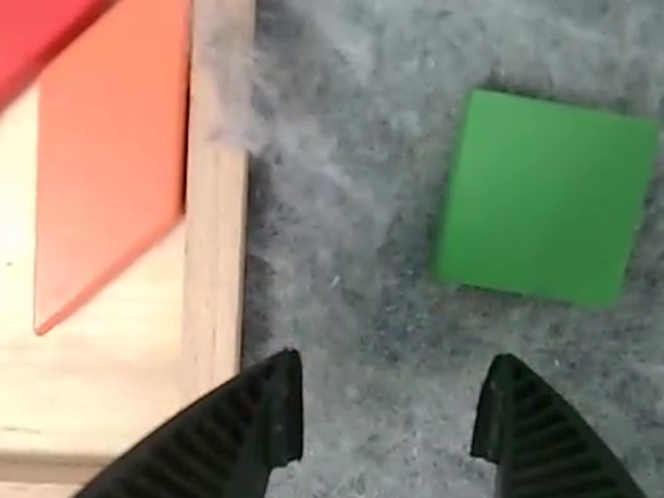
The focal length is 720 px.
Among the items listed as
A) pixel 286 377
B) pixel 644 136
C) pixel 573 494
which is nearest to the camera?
pixel 573 494

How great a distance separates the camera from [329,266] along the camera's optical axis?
0.150 metres

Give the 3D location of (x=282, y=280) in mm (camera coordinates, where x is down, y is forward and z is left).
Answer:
(7, 150, 10)

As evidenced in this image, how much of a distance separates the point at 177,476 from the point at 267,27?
88mm

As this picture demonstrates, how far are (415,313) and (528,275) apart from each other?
2.5cm

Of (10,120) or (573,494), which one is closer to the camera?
(573,494)

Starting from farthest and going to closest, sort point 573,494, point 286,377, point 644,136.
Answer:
point 644,136, point 286,377, point 573,494

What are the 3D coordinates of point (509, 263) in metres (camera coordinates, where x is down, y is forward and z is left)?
(0.003, 0.141, -0.035)

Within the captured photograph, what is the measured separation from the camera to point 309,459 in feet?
0.511

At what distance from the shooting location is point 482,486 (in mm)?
157

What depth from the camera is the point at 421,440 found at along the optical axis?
6.13 inches

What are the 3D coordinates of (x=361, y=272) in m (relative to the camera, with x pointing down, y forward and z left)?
(0.005, 0.150, -0.006)

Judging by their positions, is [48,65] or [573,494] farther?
[48,65]

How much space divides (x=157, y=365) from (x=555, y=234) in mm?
86

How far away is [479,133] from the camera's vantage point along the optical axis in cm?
13.8

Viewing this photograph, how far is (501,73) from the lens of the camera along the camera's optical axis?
5.71 inches

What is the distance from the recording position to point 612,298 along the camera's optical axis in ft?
0.469

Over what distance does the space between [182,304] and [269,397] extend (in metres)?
0.043

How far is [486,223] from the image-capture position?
5.50 inches

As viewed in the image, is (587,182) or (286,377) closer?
(286,377)

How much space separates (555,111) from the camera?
0.449ft

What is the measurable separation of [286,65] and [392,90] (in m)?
0.022
